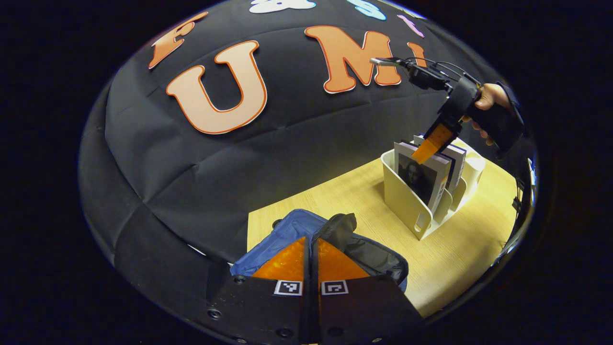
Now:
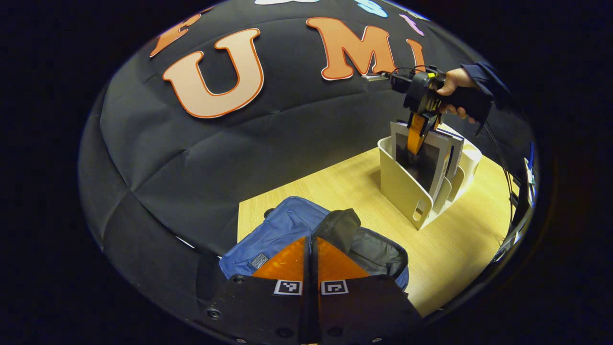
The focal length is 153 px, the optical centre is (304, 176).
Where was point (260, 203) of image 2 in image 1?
[269, 214]
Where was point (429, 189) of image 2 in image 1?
[428, 202]
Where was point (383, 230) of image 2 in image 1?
[385, 240]
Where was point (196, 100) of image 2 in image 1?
[202, 116]
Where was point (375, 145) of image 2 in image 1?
[379, 158]
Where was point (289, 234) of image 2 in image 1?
hidden
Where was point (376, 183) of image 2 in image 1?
[380, 194]
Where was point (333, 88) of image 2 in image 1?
[336, 101]
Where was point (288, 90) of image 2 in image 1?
[292, 106]
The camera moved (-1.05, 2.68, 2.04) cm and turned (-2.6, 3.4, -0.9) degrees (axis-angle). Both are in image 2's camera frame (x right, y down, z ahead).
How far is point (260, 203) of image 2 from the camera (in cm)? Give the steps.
Match in image 1: (269, 214)
Lens distortion: too large to triangulate
Estimated depth: about 60.5 cm
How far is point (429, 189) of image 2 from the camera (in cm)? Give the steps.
Match in image 1: (428, 202)
Lens distortion: too large to triangulate
Estimated depth: about 27.3 cm
